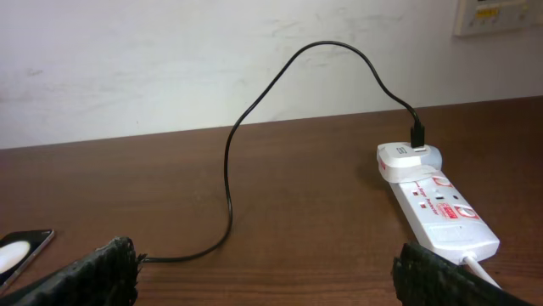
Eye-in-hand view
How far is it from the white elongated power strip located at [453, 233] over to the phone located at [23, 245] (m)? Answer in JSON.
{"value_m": 0.515}
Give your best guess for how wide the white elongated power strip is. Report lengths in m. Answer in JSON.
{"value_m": 0.105}
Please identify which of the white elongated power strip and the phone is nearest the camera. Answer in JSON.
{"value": "white elongated power strip"}
